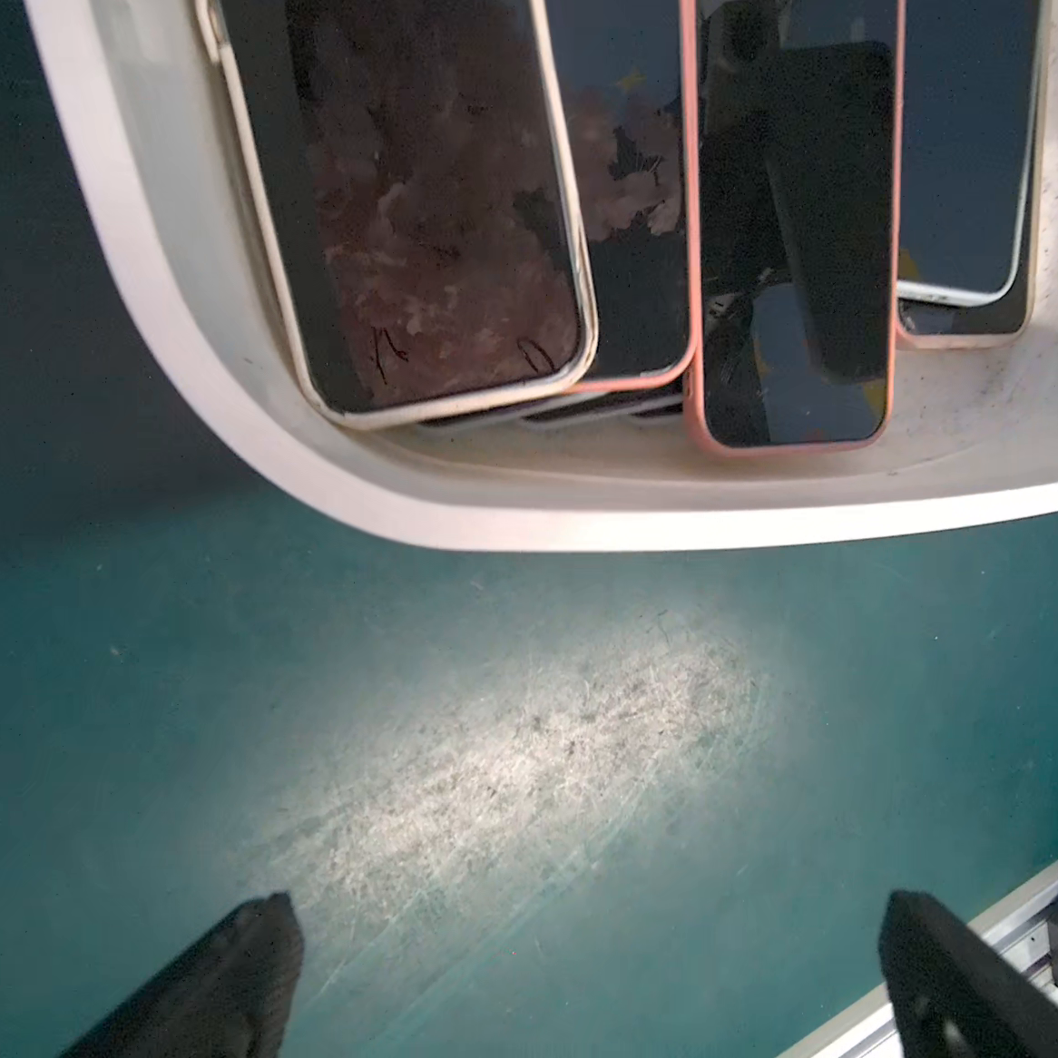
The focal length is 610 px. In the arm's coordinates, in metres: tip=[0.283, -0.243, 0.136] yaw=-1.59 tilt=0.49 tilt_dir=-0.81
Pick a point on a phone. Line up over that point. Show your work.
Phone: at (388, 73)
Spot straight below the gripper: (464, 667)
Gap right in the image ≈ -0.021 m
Gap up in the image ≈ 0.147 m
Image right, in the arm's axes = (cos(yaw), sin(yaw)) = (cos(-1.59), sin(-1.59)) = (-0.019, -1.000)
Image up, in the arm's axes = (-sin(yaw), cos(yaw)) = (1.000, -0.019)
Move = gap right × image right + gap up × image up = -0.021 × (-0.019, -1.000) + 0.147 × (1.000, -0.019) = (0.147, 0.018) m
Goal = tip + move = (0.283, -0.243) + (0.147, 0.018) = (0.430, -0.225) m
Length of the move = √(0.147² + 0.018²) = 0.148 m
Lined up before the move (within 0.02 m)? 0.148 ≥ 0.02, so no
